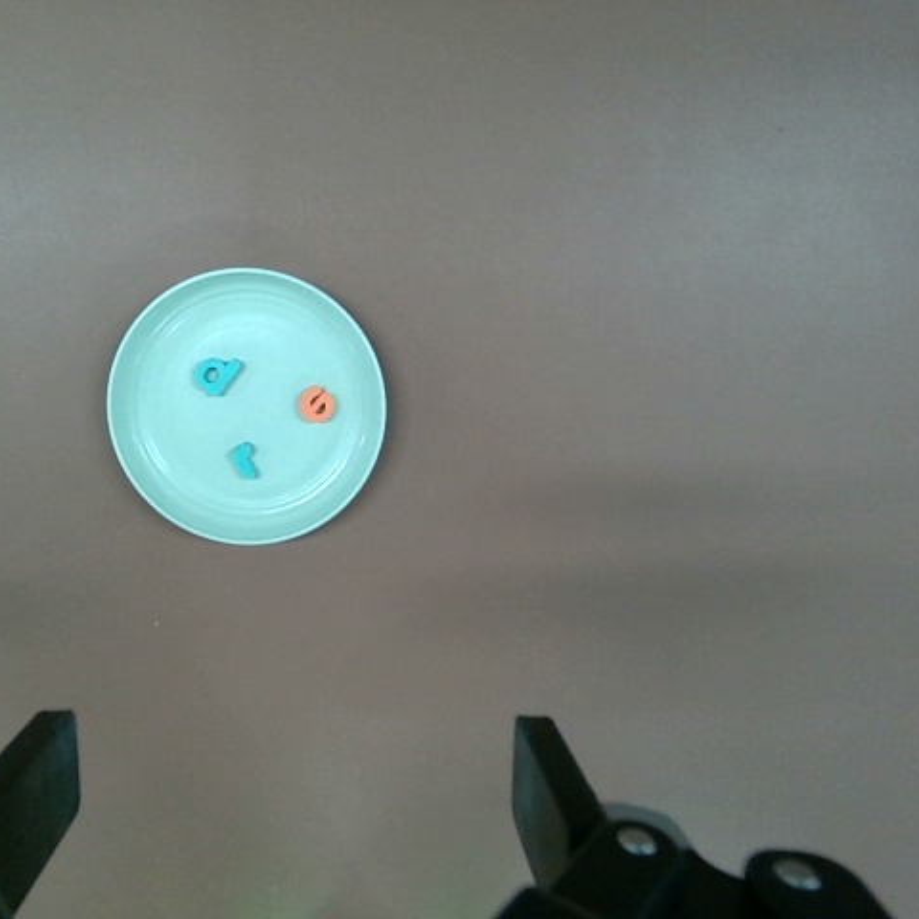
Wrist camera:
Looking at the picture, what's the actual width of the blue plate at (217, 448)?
approximately 198 millimetres
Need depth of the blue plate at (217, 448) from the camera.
approximately 552 millimetres
